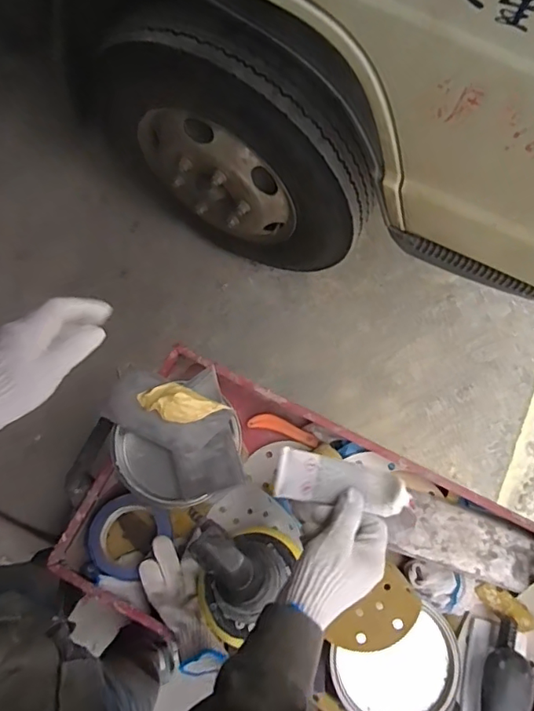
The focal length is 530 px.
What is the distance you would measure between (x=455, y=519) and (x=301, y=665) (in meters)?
0.36

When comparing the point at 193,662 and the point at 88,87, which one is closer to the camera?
the point at 193,662

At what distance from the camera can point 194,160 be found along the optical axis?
1238 mm

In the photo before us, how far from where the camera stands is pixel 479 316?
5.137ft

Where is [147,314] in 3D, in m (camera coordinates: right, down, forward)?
(-0.367, -0.126, 1.635)

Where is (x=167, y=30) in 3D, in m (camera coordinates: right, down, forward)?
(-0.185, -0.606, 0.997)

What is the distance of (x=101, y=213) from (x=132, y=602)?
4.081 feet

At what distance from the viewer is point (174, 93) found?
112.5cm

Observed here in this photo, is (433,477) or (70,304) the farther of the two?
(433,477)

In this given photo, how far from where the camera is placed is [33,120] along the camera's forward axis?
1.66m

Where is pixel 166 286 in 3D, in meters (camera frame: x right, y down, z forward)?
(-0.309, -0.214, 1.647)

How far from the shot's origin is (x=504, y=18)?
2.052ft

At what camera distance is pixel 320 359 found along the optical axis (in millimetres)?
1535

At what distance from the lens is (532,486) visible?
1447 millimetres

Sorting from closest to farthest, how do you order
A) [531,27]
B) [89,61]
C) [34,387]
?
[34,387], [531,27], [89,61]

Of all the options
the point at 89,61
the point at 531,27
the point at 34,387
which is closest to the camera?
the point at 34,387

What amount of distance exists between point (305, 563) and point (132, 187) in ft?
4.50

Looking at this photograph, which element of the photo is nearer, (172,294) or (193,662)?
(193,662)

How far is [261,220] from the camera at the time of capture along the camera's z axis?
130.7 centimetres

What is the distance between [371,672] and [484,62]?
77.4cm

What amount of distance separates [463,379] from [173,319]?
2.847 ft

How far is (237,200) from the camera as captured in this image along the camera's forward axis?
1.26 meters

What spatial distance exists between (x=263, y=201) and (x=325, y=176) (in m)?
0.21
